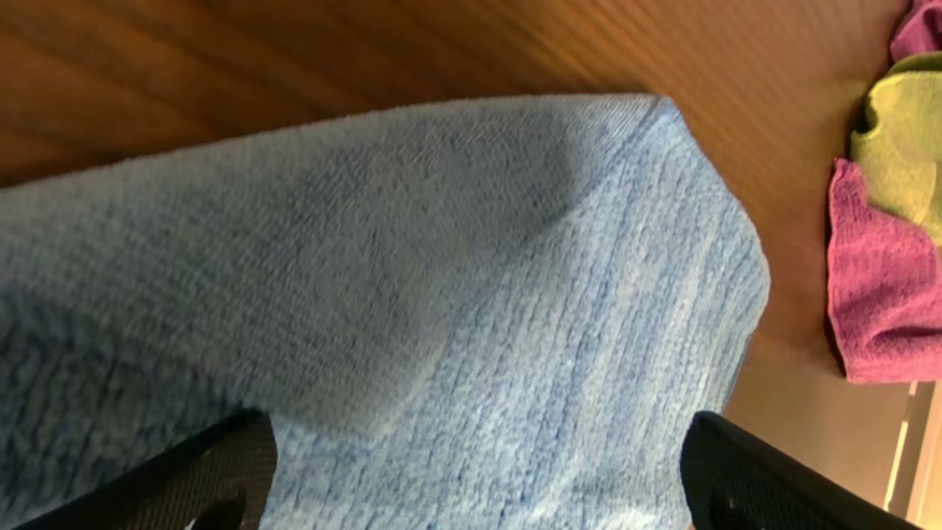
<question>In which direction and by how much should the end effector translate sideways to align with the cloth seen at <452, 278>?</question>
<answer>left by 0.005 m</answer>
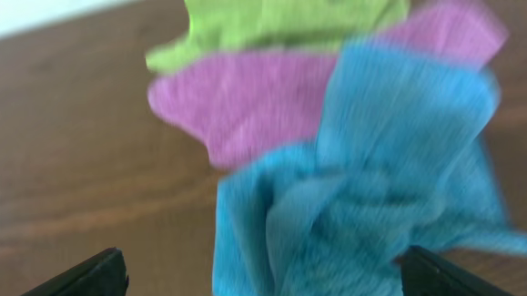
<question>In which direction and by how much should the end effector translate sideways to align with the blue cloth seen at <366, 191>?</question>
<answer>right by 0.063 m</answer>
